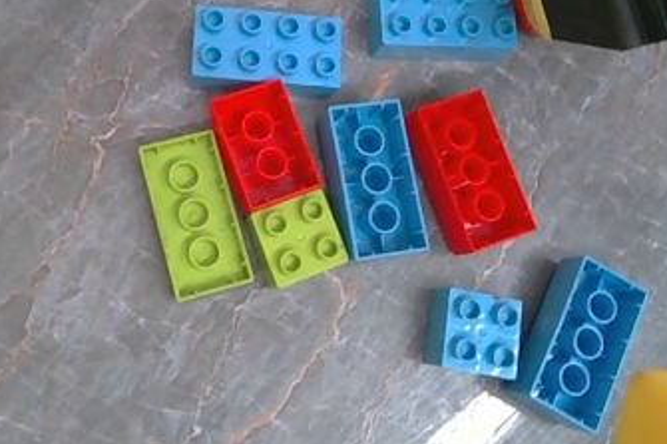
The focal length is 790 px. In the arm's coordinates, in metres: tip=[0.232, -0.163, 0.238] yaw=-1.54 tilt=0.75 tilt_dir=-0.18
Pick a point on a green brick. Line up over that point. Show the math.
Green brick: pixel (198, 225)
Spot straight below the gripper: (143, 355)
Error right in the image ≈ 0.020 m
Error up in the image ≈ 0.049 m
Image right, in the arm's axes = (cos(yaw), sin(yaw)) = (cos(-1.54), sin(-1.54)) = (0.031, -1.000)
Image up, in the arm's axes = (-sin(yaw), cos(yaw)) = (1.000, 0.031)
Move = error right * image right + error up * image up = 0.020 * (0.031, -1.000) + 0.049 * (1.000, 0.031) = (0.050, -0.018) m
Goal = tip + move = (0.232, -0.163) + (0.050, -0.018) = (0.282, -0.181) m
Length of the move = sqrt(0.050^2 + (-0.018)^2) = 0.053 m
Lined up already (within 0.02 m)? 0.053 >= 0.02, so no
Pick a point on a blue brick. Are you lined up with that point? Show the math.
Blue brick: pixel (592, 309)
Spot straight below the gripper: (143, 355)
Error right in the image ≈ 0.188 m
Error up in the image ≈ 0.016 m
Image right, in the arm's axes = (cos(yaw), sin(yaw)) = (cos(-1.54), sin(-1.54)) = (0.031, -1.000)
Image up, in the arm's axes = (-sin(yaw), cos(yaw)) = (1.000, 0.031)
Move = error right * image right + error up * image up = 0.188 * (0.031, -1.000) + 0.016 * (1.000, 0.031) = (0.022, -0.188) m
Goal = tip + move = (0.232, -0.163) + (0.022, -0.188) = (0.254, -0.351) m
Length of the move = sqrt(0.022^2 + (-0.188)^2) = 0.189 m
Lined up (within 0.02 m)? 0.189 >= 0.02, so no
